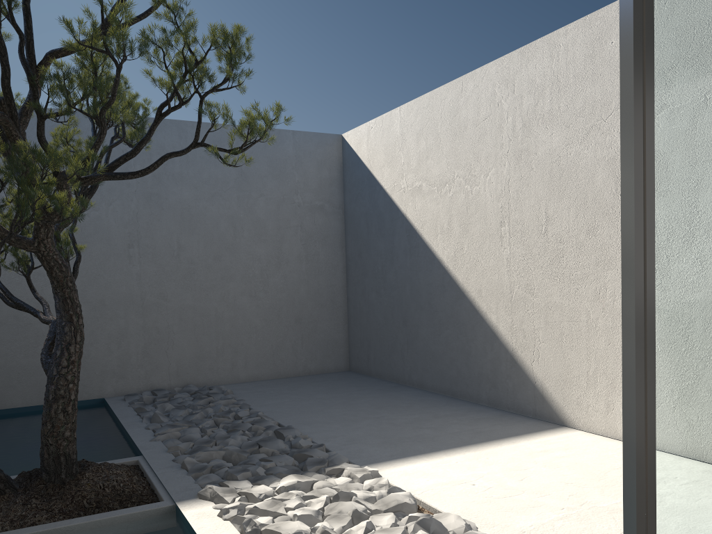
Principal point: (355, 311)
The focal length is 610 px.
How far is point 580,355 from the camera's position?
420 centimetres

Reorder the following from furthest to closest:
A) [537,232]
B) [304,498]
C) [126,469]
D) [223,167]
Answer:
1. [223,167]
2. [537,232]
3. [126,469]
4. [304,498]

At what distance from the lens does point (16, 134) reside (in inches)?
105

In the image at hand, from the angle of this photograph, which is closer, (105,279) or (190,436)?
(190,436)

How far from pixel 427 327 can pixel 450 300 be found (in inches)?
17.4

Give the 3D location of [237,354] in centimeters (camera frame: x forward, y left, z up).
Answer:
(663, 128, -46)

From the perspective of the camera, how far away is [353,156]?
6896 mm

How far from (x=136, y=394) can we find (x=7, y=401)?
1.11m

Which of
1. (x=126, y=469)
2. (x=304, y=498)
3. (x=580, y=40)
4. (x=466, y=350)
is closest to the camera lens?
(x=304, y=498)

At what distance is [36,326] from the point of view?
5.71 metres

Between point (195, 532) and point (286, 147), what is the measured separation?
4948 mm

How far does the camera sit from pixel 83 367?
19.4 feet

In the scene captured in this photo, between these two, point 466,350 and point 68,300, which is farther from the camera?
point 466,350

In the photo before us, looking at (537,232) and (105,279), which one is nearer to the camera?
(537,232)

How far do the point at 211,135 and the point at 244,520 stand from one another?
4739 mm

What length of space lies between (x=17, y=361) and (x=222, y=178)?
266 cm

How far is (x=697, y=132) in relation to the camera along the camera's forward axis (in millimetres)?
898

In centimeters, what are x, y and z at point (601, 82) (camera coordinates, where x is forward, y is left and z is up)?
(393, -157, 147)

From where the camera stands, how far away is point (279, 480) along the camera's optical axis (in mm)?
3315

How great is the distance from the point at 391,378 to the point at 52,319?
148 inches

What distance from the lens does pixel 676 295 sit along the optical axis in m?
0.89

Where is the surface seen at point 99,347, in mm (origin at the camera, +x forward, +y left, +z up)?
(5977, 2490, -347)

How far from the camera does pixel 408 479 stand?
332cm
